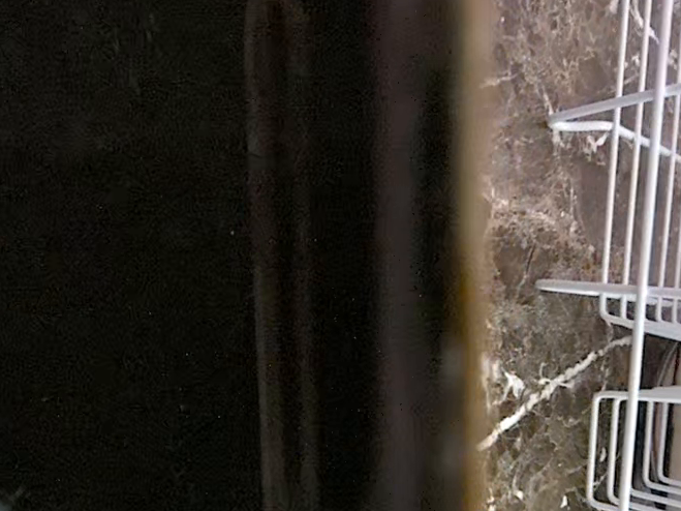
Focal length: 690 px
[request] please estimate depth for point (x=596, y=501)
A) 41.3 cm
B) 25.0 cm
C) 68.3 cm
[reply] A)
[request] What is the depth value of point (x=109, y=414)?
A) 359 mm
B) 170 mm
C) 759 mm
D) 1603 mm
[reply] B)
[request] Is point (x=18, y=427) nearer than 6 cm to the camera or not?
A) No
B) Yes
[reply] A)
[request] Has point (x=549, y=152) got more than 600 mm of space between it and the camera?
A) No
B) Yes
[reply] A)
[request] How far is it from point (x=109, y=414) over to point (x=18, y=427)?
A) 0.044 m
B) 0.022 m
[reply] B)
